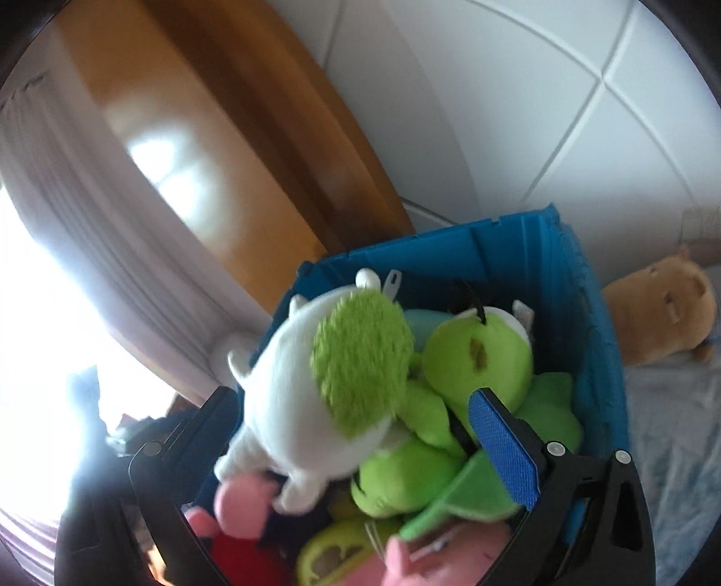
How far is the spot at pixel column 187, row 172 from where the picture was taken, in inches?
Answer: 16.3 in
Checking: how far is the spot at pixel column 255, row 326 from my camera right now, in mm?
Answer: 1206 mm
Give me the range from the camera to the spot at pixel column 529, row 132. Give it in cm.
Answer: 32.2 cm
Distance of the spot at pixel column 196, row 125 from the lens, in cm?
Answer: 32.9 cm
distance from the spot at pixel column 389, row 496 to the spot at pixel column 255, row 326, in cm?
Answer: 113.2 cm
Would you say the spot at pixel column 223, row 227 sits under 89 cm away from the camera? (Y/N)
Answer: Y
